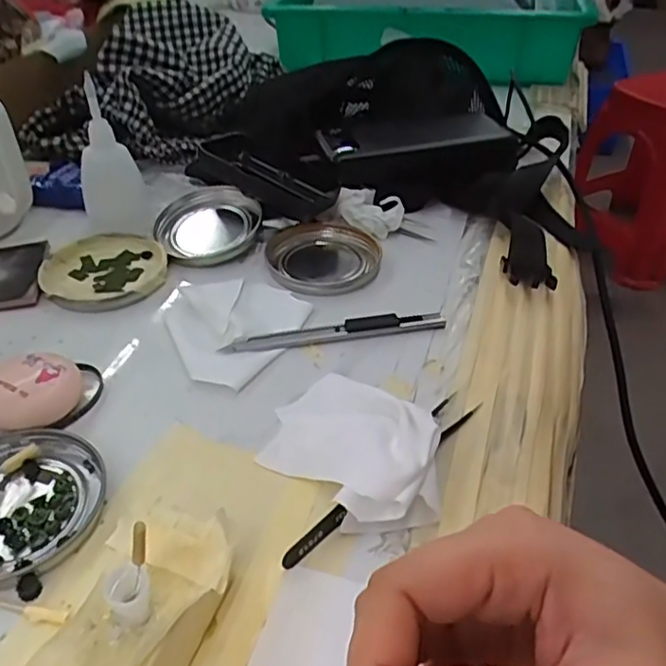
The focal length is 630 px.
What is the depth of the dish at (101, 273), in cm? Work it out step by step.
Edges: (38, 284), (167, 257)
Actual span ≈ 8.8 cm
Span in the image = sqrt((167 - 38)^2 + (284 - 257)^2) = 132 px
Depth = focal length * actual span / span in the image = 630 * 8.8 / 132 = 42.0 cm
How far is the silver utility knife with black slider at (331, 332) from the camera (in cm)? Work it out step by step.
Edges: (223, 346), (446, 319)
Actual span ≈ 13.3 cm
Span in the image = sqrt((446 - 223)^2 + (346 - 319)^2) = 225 px
Depth = focal length * actual span / span in the image = 630 * 13.3 / 225 = 37.2 cm
